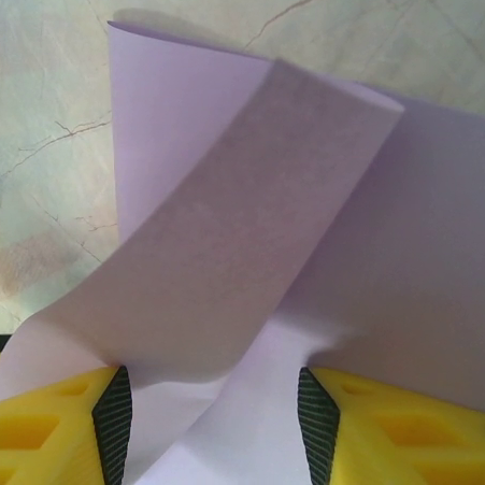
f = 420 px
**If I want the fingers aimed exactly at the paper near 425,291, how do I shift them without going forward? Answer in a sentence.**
Move 33 mm to the right and 34 mm up to align with the paper near 425,291.

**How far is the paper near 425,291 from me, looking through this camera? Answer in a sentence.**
The camera is 66 mm from the paper near 425,291.

